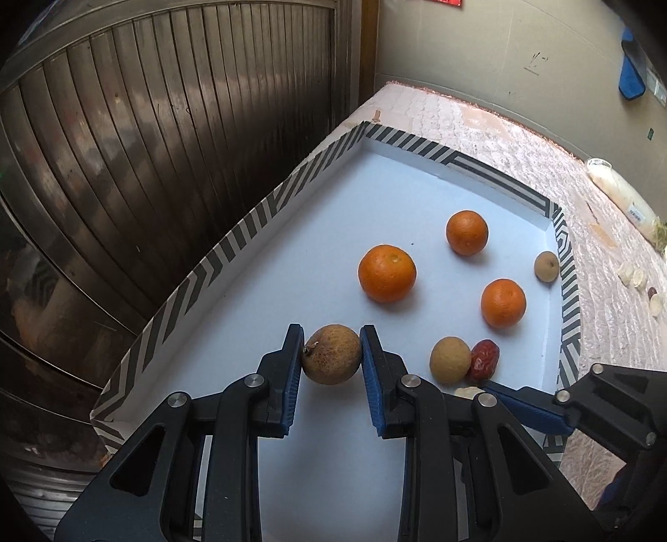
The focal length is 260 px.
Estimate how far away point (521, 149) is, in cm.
31.2
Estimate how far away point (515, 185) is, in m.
0.187
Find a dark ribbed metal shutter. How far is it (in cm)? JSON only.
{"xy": [145, 166], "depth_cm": 17.5}
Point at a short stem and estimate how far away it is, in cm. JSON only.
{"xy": [310, 348], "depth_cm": 10.3}
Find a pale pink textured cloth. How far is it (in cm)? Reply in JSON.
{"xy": [480, 125], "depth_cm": 34.8}
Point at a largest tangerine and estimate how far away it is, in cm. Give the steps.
Position in the image: (387, 273)
Edge pixels: (371, 300), (400, 249)
Span in pixels = sqrt((400 - 371)^2 + (300 - 249)^2) = 59 px
True span ≈ 3.3 cm
Distance = focal length * true span / span in pixels = 260 * 3.3 / 59 = 14.5 cm
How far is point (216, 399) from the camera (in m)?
0.073
